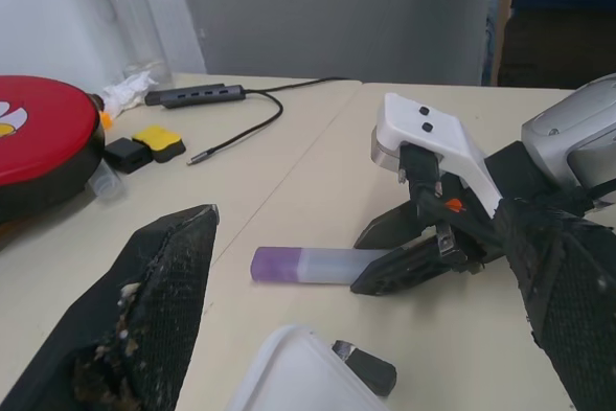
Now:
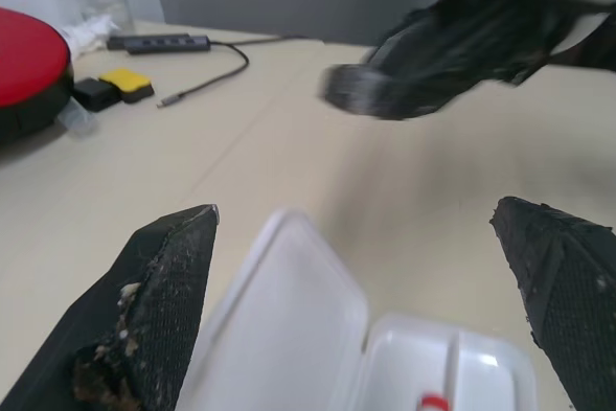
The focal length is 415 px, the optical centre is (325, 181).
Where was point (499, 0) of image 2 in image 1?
moved
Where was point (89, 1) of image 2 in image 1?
[130, 60]
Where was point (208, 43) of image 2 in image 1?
[242, 92]
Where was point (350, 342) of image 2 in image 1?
out of view
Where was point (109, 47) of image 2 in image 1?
[147, 103]
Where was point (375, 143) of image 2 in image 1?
hidden
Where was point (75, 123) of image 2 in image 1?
[103, 189]
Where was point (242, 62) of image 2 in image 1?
[276, 110]
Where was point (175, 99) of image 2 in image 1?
[204, 156]
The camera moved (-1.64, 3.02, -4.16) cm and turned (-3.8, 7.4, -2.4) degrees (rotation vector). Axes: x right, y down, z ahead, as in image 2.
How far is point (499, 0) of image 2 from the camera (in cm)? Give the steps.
Match in image 1: it moved, so can't triangulate
Estimated depth ~ 15.5 cm
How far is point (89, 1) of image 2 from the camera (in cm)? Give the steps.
Match in image 1: (130, 60)
Lens distortion: small
Without the rotation = (130, 60) rotated by (3.8, -7.4, 2.4) degrees = (61, 9)
Shift in x = 61 - 89 = -28 px
Pixels from centre = 61 - 325 = -264 px
Depth = (focal length * move right - pixels from centre * move ahead) / shift = (415 * (-1.64) - (-264) * (-4.16)) / (-28) = (-680.6 - 1098.24) / (-28) = -1778.84 / (-28) = 63.5 cm
